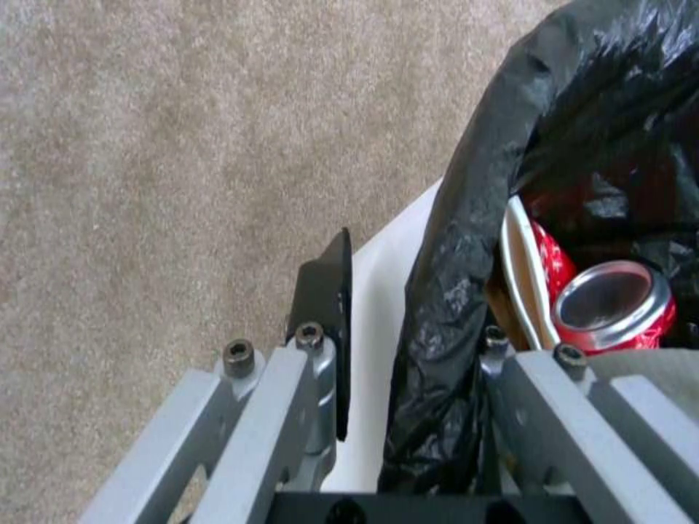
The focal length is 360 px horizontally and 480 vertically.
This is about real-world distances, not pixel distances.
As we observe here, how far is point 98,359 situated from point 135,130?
5.30 inches

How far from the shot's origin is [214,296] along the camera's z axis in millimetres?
293

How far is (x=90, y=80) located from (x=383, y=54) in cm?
26.8

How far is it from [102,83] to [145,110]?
0.03 m

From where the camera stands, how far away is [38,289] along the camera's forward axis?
248mm

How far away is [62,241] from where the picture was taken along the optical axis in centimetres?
25.5

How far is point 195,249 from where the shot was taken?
0.953 ft

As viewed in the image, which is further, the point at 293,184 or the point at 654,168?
the point at 293,184

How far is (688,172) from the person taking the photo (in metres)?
0.17

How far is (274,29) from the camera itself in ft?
1.10

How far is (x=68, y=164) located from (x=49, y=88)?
1.75 inches

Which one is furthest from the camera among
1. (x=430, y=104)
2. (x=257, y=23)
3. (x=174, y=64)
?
(x=430, y=104)

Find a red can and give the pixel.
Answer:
(615,305)

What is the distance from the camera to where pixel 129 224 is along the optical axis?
27.3cm

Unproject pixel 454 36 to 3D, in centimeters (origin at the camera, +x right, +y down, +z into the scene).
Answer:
(12.8, -20.4, 42.4)

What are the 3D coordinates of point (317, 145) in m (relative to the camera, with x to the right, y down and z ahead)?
(-0.029, -0.083, 0.341)

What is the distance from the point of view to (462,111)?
0.42 meters

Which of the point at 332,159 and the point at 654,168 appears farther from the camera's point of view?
the point at 332,159
